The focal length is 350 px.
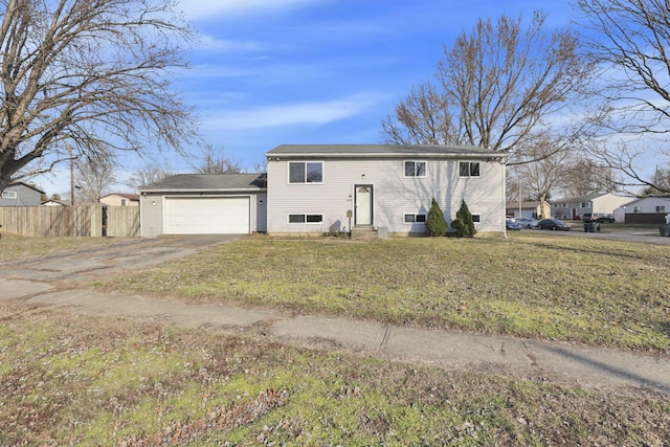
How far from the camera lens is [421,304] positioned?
17.7 ft

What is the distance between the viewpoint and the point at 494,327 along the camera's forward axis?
4.46 meters

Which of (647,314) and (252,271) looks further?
(252,271)

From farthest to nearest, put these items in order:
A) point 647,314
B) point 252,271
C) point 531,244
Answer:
point 531,244
point 252,271
point 647,314

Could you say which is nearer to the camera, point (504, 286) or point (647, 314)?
point (647, 314)

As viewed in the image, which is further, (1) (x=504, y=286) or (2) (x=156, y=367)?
(1) (x=504, y=286)

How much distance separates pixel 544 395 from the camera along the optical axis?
9.43 ft

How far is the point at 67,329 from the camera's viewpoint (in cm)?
427

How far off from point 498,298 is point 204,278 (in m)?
5.48

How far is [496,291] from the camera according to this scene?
6.29 meters

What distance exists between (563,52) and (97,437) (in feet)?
93.5

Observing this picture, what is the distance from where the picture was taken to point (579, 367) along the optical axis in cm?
340

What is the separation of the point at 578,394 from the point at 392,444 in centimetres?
175

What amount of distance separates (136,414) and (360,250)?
925 centimetres

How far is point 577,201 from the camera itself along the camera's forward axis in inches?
2474

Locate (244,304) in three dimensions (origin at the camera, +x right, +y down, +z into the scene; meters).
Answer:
(-1.40, 1.25, 5.46)

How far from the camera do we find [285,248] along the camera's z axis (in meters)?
12.2

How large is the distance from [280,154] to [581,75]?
1404 cm

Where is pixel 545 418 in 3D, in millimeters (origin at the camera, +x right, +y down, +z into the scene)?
(1534, 1416, 2564)

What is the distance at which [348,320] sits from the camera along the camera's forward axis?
15.4 feet

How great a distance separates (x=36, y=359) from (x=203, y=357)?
5.30 ft

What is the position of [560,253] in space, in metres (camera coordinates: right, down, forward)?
(6.93, 0.93, 10.84)

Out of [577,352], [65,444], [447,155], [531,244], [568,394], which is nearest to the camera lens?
[65,444]
